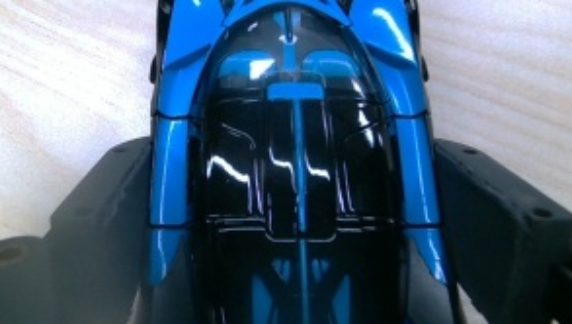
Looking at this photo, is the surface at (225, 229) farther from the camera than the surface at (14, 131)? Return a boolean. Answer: False
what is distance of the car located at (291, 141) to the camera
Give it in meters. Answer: About 0.078 m.
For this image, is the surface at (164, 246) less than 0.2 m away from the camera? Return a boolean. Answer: True
